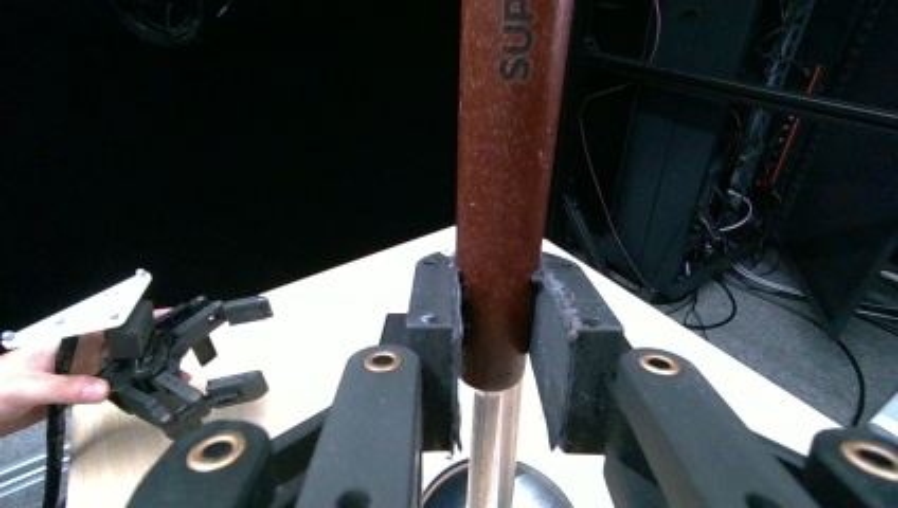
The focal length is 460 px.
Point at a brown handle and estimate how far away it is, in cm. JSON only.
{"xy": [515, 30], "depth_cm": 7.2}
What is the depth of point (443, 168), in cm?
132.1
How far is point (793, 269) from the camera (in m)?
1.46
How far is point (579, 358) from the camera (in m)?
0.07
